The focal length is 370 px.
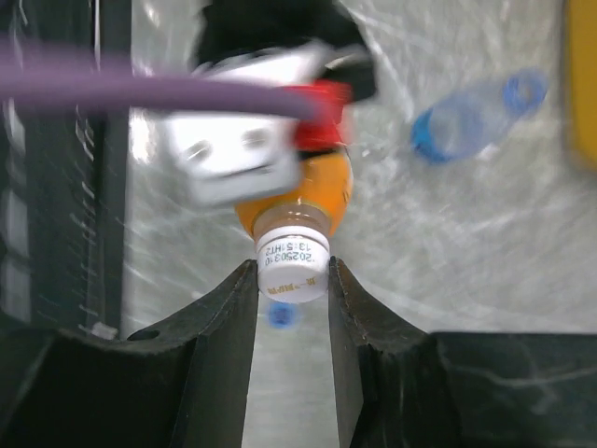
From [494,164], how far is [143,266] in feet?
1.400

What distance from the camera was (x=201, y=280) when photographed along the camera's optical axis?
0.396 metres

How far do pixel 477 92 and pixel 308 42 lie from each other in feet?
0.709

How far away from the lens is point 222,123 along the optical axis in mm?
124

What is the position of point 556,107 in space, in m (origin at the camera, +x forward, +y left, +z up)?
(0.462, -0.320, 0.145)

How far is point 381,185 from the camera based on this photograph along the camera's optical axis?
1.397 ft

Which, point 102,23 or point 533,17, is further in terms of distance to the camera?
point 533,17

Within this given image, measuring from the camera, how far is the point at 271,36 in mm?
163

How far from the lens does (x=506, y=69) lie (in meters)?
0.448

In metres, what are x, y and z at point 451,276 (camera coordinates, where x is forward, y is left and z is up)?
(0.446, -0.179, -0.067)

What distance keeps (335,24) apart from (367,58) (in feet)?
0.066

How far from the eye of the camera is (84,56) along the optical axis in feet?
1.202

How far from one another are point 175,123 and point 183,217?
27.9cm

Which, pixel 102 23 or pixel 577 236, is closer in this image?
pixel 102 23

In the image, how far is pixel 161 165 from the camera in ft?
1.261

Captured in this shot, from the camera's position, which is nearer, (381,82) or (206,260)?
(206,260)

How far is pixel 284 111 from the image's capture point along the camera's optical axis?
0.313 feet

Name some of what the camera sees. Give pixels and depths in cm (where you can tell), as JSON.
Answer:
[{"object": "orange bottle", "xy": [300, 191]}, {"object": "white cap", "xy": [292, 264], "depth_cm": 13.6}]
